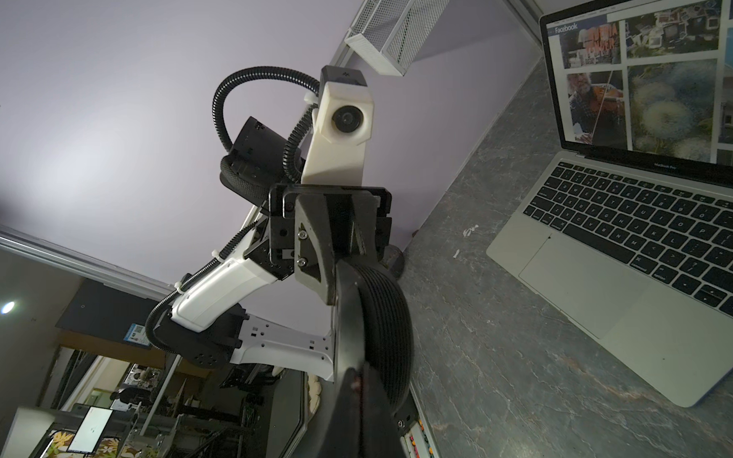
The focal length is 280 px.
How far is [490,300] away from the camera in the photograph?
497 mm

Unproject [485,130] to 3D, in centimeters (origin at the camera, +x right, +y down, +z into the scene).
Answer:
(31.0, -24.2, 74.8)

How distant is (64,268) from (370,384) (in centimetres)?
90.4

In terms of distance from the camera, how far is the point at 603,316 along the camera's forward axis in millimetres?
357

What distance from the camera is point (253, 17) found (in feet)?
1.854

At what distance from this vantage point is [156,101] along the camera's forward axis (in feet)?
1.922

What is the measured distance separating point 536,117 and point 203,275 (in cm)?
65.7

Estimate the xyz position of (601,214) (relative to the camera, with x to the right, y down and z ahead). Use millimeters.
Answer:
(327, -20, 405)

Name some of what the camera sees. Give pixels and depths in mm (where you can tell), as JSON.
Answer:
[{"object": "open silver-grey laptop", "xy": [607, 285], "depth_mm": 366}, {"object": "flat black mouse", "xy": [382, 317]}]

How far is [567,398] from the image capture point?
1.181 ft

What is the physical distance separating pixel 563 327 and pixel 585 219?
0.486ft

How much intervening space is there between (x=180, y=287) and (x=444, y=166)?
2.104 ft

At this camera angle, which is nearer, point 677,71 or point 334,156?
point 334,156

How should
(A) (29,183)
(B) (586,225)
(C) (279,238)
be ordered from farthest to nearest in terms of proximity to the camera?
(A) (29,183)
(B) (586,225)
(C) (279,238)

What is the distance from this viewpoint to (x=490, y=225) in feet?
1.846

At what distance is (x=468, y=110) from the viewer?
0.717 metres

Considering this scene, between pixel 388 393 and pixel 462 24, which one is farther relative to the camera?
pixel 462 24

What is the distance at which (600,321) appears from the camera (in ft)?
1.174
